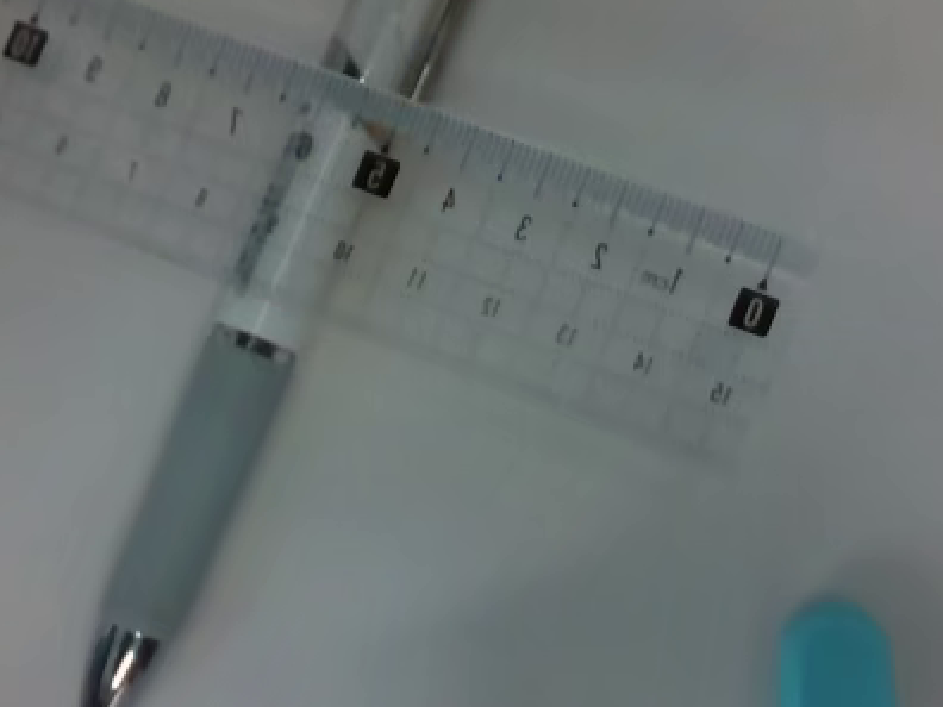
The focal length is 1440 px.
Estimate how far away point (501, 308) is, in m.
0.180
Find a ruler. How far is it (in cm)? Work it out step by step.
Position in the image: (579, 286)
Endpoints: (191, 268), (268, 53)
Apparent size = √((268 - 191)² + (268 - 53)²) = 228 px
Actual size ≈ 3.0 cm
Depth = focal length · actual size / apparent size = 1440 · 3.0 / 228 = 18.9 cm
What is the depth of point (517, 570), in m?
0.189
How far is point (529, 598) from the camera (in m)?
0.188
